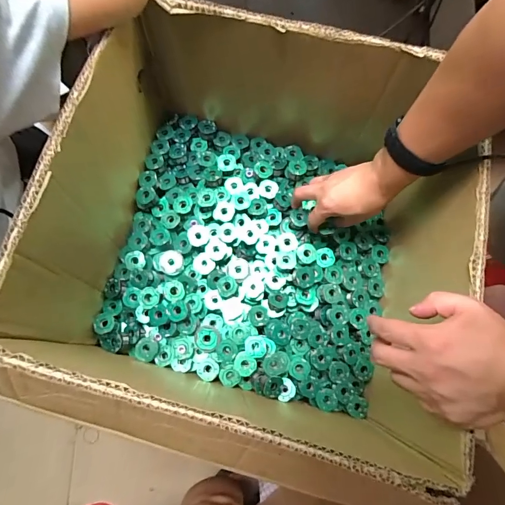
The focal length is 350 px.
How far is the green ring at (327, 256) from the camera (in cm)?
56.4
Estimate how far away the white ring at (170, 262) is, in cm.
56.2
